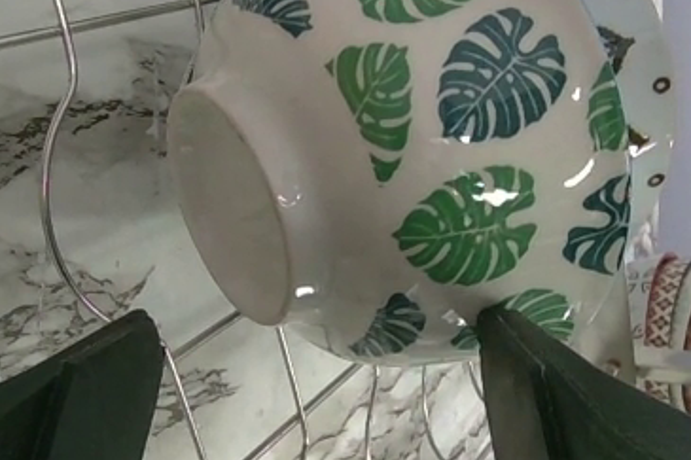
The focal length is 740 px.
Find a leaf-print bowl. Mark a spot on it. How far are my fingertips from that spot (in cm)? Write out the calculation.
Where the fingertips would meet: at (319, 320), depth ≈ 14.9 cm
Leaf-print bowl: at (396, 169), depth ≈ 13.3 cm
Forward = object depth - fingertip depth = 13.3 - 14.9 = -1.6 cm
Right of the fingertips ≈ 1.5 cm
Down from the fingertips ≈ -2.9 cm
Total distance = √(forward² + right² + down²) = √((-1.6)² + 1.5² + (-2.9)²) = 3.6 cm
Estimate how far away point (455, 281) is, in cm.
13.9
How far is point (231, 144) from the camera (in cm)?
14.4
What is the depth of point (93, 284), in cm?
21.7
